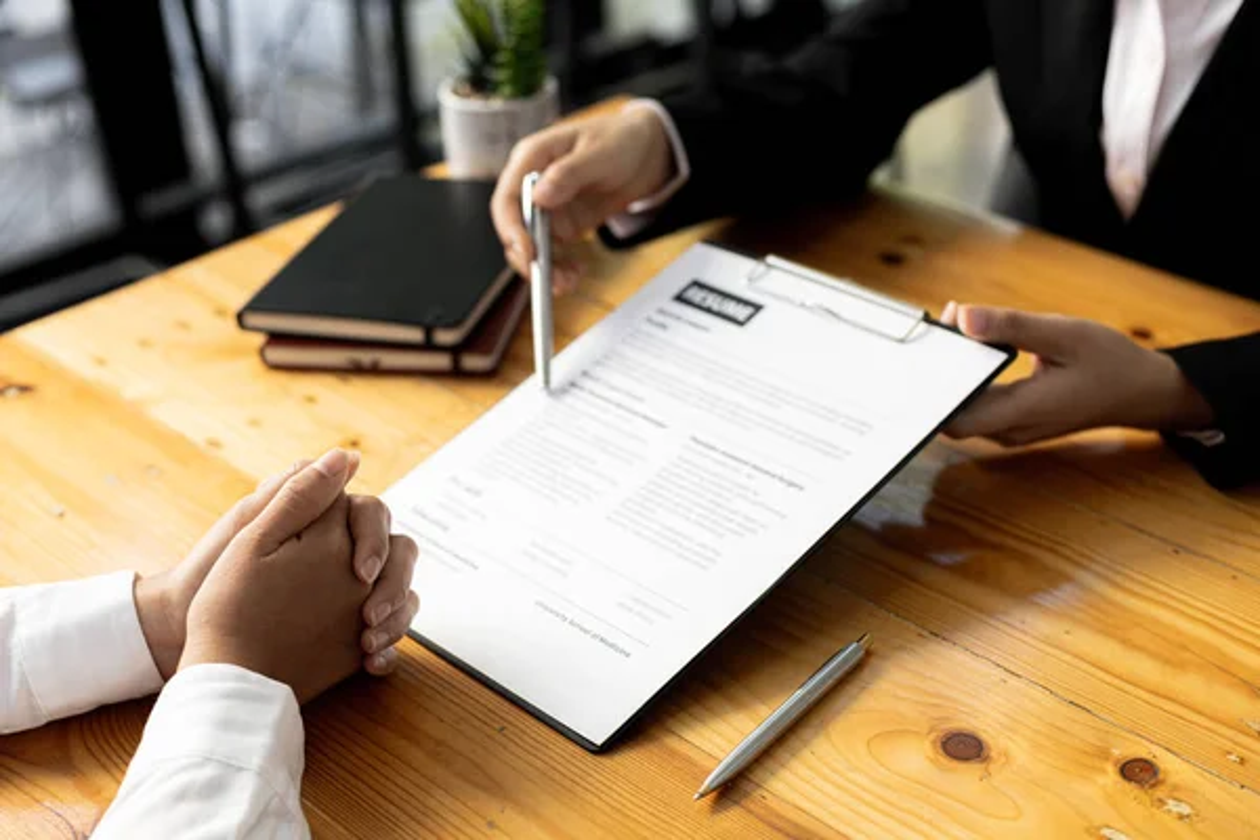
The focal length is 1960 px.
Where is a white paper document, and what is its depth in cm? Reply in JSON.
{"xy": [660, 486], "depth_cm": 94.6}
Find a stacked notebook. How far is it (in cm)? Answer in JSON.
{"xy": [395, 286], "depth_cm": 107.3}
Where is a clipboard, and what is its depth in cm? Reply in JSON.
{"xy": [702, 295], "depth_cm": 106.0}
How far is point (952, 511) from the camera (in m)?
0.98
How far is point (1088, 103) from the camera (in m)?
1.20
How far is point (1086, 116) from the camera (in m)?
1.21
